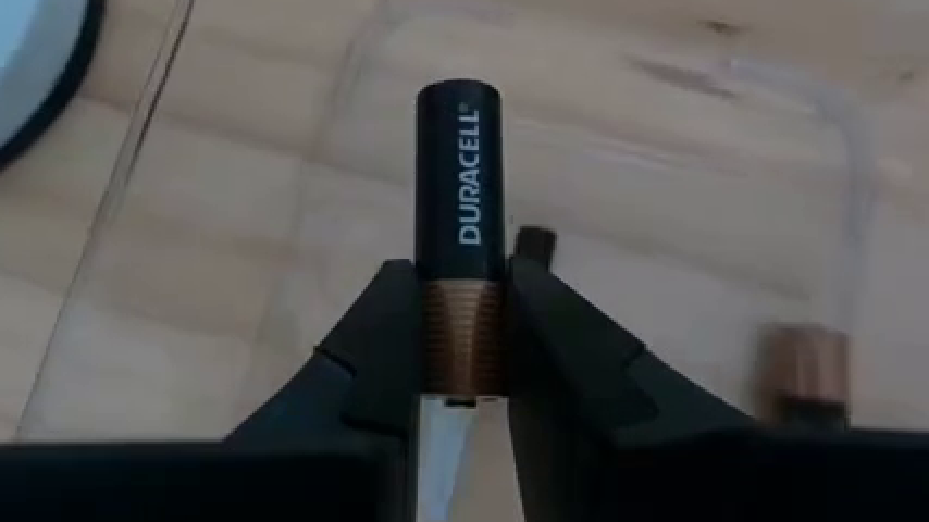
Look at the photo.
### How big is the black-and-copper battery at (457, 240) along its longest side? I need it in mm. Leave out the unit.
47

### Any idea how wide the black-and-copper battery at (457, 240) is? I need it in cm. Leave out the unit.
1.3

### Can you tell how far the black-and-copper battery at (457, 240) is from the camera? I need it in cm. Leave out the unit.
10.2

